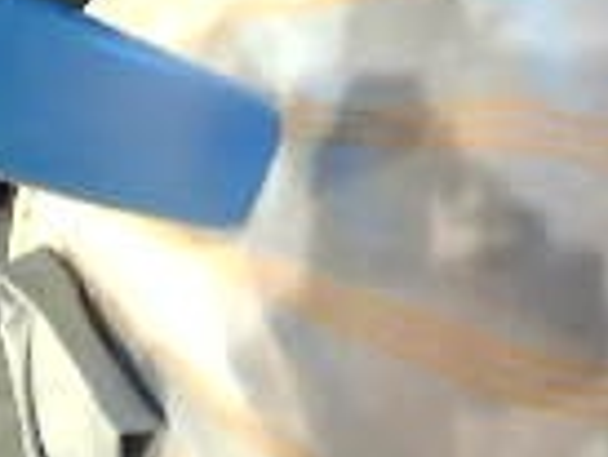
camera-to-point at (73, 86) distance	7.2 cm
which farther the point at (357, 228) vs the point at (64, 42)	the point at (357, 228)
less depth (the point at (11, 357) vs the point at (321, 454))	the point at (321, 454)
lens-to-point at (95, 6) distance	46.5 cm
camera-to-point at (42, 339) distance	26.0 cm
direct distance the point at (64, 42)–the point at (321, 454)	16.0 cm
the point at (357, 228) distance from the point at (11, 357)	42.9 cm
